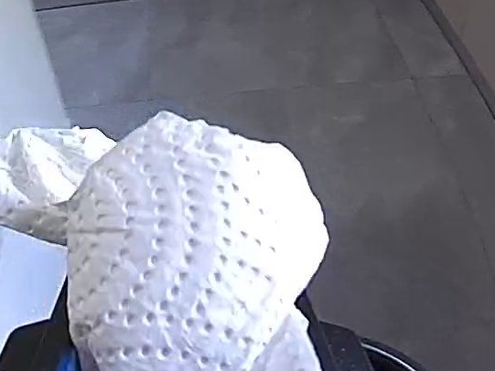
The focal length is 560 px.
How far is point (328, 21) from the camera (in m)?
1.76
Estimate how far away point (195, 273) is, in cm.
8.6
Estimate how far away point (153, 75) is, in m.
1.66
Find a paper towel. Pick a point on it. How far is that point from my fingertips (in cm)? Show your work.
Where the fingertips would meet: at (183, 291), depth ≈ 12.9 cm
Paper towel: at (190, 229), depth ≈ 9.0 cm
Ahead = object depth - fingertip depth = 9.0 - 12.9 = -3.9 cm
Right of the fingertips ≈ 0.1 cm
Down from the fingertips ≈ -2.1 cm
Straight-line distance = sqrt(ahead^2 + right^2 + down^2) = sqrt((-3.9)^2 + 0.1^2 + (-2.1)^2) = 4.4 cm
